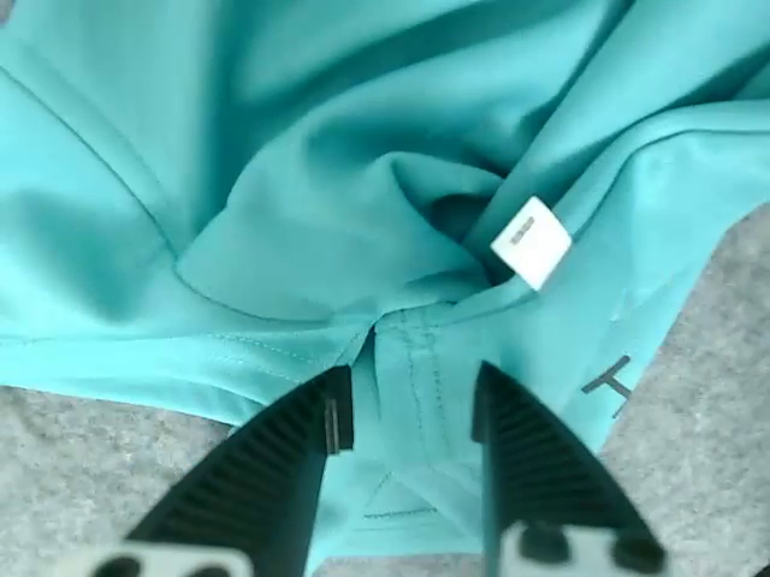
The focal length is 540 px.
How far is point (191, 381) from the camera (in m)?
0.158
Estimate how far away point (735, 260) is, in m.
0.162
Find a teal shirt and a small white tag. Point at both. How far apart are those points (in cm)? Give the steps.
Teal shirt: pixel (258, 195), depth ≈ 12.8 cm
Small white tag: pixel (533, 243), depth ≈ 12.3 cm
Gap in the image plane ≈ 6.5 cm
Depth gap = 12.8 − 12.3 = 0.5 cm
Straight-line distance = √(gap in the image plane² + depth gap²) = √(6.5² + 0.5²) = 6.5 cm
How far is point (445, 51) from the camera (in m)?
0.119
